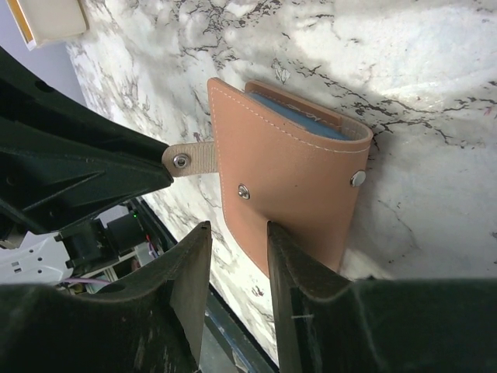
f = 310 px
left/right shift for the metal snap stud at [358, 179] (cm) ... right: 4.4
